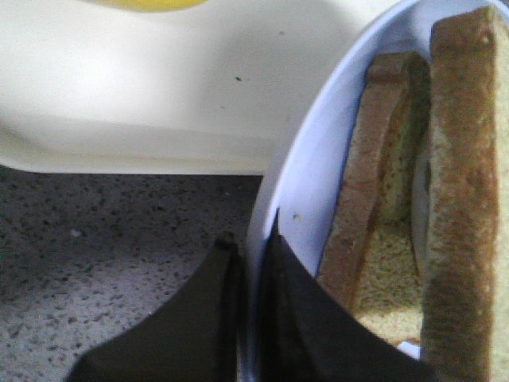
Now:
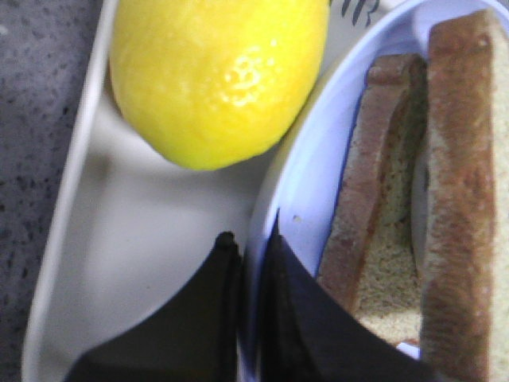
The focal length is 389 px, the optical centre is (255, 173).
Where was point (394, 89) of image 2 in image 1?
moved
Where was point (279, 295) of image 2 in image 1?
on the gripper
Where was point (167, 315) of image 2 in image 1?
on the gripper
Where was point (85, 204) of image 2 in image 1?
out of view
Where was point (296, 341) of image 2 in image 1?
on the gripper
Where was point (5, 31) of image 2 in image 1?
out of view
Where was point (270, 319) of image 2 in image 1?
on the gripper
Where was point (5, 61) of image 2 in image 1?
out of view
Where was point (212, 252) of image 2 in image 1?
on the gripper
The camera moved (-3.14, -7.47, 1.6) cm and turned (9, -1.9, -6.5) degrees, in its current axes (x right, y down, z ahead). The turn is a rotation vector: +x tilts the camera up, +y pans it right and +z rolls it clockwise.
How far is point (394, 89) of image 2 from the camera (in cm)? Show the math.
In image 1: it moved, so can't triangulate
Estimated depth ≈ 14.5 cm
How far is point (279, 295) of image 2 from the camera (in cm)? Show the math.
In image 1: it moves with the camera, so can't triangulate
Estimated depth ≈ 8.1 cm
